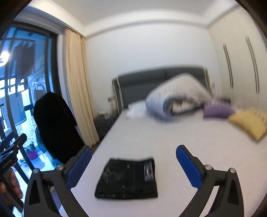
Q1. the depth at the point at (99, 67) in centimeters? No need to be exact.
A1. 203

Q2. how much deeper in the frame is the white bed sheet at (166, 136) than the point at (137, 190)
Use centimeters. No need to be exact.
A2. 41

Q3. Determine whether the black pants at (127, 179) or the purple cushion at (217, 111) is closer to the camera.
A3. black pants

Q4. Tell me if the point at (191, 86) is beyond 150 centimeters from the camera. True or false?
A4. False.

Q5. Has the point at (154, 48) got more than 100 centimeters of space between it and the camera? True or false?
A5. True.

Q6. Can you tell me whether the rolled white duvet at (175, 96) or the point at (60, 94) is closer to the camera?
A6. rolled white duvet at (175, 96)

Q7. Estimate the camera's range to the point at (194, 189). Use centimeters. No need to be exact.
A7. 26

